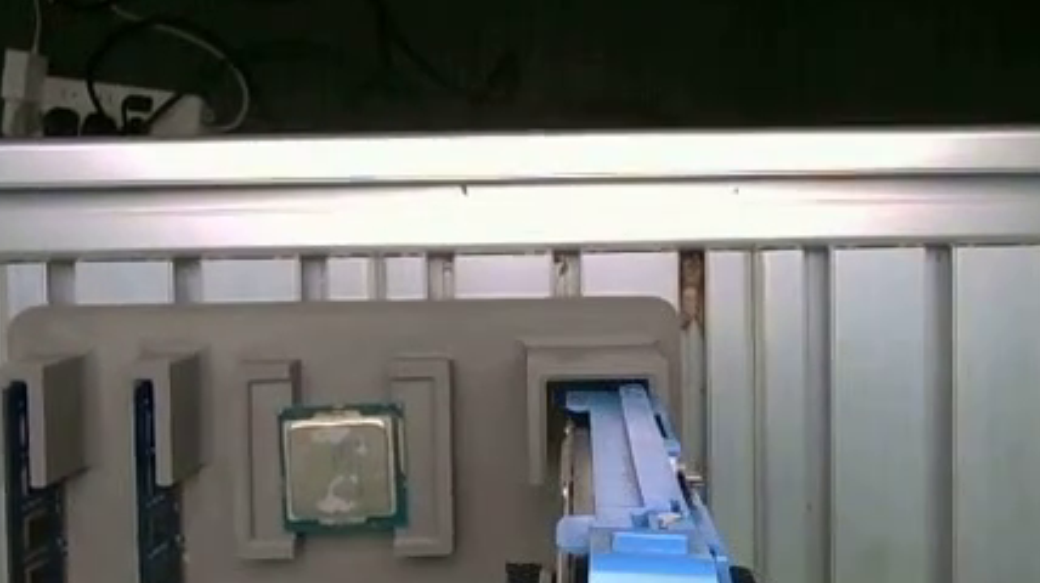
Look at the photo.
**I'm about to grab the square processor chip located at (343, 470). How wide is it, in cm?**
approx. 3.6 cm

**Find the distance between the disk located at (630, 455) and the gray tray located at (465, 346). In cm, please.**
approx. 10.8 cm

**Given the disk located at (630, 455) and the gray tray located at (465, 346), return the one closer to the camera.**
the disk

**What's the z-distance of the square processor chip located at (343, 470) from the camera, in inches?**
approx. 11.2 in

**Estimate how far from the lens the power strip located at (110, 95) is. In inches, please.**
approx. 44.3 in

